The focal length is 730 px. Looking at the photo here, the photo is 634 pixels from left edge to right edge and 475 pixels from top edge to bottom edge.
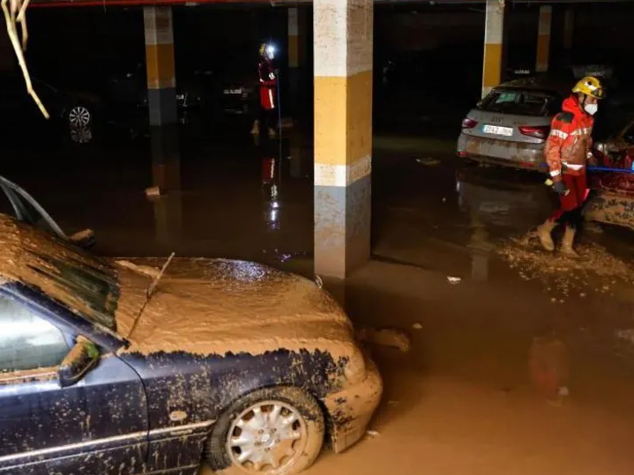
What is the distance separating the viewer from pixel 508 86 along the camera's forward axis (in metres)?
11.7

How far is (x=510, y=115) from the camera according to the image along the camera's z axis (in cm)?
1111

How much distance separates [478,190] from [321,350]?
7.58 meters

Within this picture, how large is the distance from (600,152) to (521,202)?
6.43 ft

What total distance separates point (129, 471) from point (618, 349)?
13.4 ft

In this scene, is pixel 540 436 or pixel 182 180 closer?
pixel 540 436

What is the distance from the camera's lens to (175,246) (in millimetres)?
8431

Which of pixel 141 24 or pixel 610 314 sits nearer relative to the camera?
pixel 610 314

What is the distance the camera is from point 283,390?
13.1 feet

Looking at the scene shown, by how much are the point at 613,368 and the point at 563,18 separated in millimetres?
23665

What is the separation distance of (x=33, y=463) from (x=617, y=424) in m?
3.62

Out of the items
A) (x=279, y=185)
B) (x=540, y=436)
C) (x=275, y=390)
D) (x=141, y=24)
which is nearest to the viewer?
(x=275, y=390)

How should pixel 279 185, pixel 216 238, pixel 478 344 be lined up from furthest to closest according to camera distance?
pixel 279 185 > pixel 216 238 > pixel 478 344

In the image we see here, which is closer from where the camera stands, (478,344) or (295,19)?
(478,344)

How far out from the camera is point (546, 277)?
24.6ft

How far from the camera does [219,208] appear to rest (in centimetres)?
1012

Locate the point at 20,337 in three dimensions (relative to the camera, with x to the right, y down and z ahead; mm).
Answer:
(-1484, 499, 3611)

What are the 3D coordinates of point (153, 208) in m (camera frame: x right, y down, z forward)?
(-2.28, -0.41, 10.13)

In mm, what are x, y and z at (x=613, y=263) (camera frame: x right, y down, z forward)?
(3175, 283, 7888)

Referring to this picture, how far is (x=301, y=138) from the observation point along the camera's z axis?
52.0 ft

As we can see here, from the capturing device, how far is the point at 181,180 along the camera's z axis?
39.0 ft

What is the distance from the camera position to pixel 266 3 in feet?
46.0

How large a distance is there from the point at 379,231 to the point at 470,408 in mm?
4234
